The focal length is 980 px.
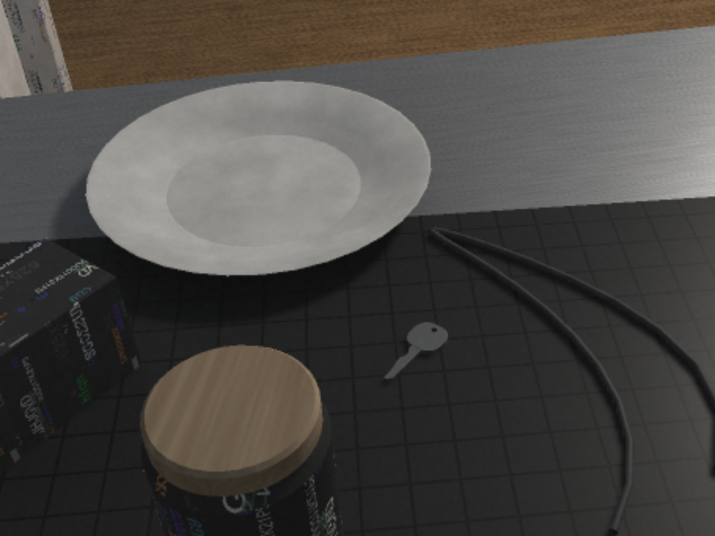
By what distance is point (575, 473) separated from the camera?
1.795ft

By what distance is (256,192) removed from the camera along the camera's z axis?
2.520 ft

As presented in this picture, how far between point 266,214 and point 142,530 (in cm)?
28.0

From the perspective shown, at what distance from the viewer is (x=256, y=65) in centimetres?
290.8

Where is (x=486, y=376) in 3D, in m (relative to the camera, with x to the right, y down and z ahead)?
(0.081, 0.068, 0.610)

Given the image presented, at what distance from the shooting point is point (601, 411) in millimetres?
582

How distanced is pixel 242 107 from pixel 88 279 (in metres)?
0.301

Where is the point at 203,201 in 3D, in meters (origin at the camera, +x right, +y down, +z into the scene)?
(-0.116, -0.050, 0.762)

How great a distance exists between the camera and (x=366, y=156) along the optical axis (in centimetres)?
79.3

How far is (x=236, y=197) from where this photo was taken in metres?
0.765

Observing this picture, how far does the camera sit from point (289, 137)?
0.826 m

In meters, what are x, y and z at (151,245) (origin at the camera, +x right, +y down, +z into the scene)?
(-0.143, -0.015, 0.701)

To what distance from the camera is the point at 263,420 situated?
0.399 metres

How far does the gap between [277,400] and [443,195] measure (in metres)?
0.384

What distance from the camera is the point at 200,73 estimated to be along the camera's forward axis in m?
2.885

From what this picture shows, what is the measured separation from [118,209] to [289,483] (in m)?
0.394
